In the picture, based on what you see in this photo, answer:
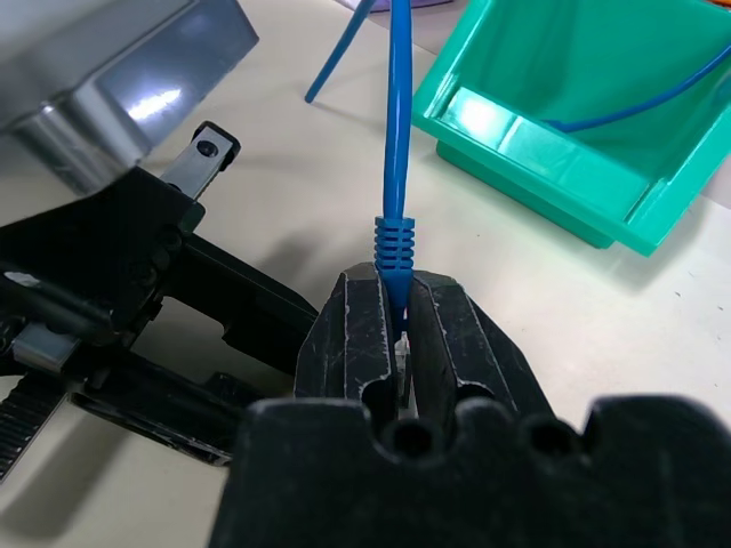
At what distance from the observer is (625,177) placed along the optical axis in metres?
0.179

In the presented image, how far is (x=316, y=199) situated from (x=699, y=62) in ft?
0.601

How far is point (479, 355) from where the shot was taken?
0.071 m

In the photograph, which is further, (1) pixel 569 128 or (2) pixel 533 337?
(1) pixel 569 128

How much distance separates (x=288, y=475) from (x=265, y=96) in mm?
221

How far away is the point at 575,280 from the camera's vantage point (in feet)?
0.651

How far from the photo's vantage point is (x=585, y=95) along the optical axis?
22.8 centimetres

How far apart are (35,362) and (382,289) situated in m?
0.078

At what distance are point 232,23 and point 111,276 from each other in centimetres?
6.2

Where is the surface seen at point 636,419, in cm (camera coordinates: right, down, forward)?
(3.5, 1.8, 5.6)

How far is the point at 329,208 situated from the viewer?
0.199m

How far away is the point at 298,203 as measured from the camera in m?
0.198

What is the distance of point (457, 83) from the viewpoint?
19.9 centimetres

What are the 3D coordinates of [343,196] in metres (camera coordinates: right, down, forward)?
(-0.007, -0.035, 0.205)

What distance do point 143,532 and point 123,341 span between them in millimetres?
56

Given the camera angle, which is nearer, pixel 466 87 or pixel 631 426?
pixel 631 426

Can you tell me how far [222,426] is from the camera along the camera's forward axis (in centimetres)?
12.0

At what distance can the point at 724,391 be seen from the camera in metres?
0.169

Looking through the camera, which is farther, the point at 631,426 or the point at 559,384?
the point at 559,384

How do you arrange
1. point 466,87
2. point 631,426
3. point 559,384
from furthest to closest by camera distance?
point 466,87, point 559,384, point 631,426

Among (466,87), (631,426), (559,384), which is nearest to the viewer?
(631,426)

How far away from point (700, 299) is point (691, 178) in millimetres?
62

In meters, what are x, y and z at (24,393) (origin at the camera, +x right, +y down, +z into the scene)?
(-0.078, 0.028, 0.105)
